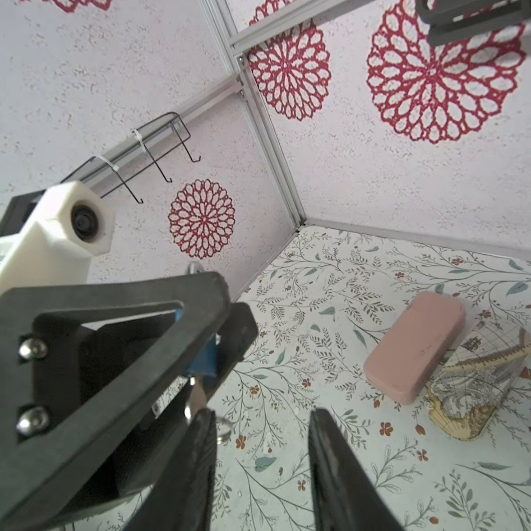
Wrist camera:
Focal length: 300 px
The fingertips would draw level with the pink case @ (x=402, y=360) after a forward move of 24 centimeters.
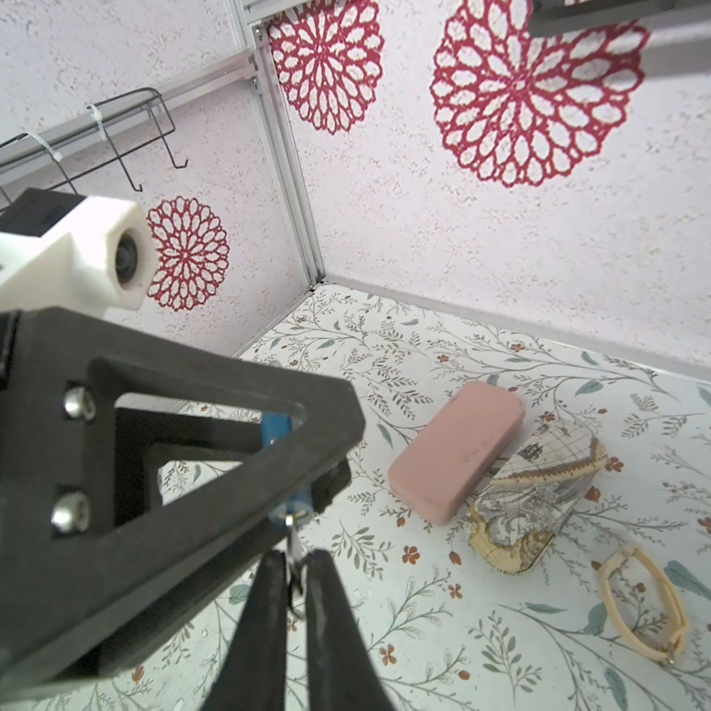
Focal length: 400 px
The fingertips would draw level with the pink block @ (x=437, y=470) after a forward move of 24 centimeters.
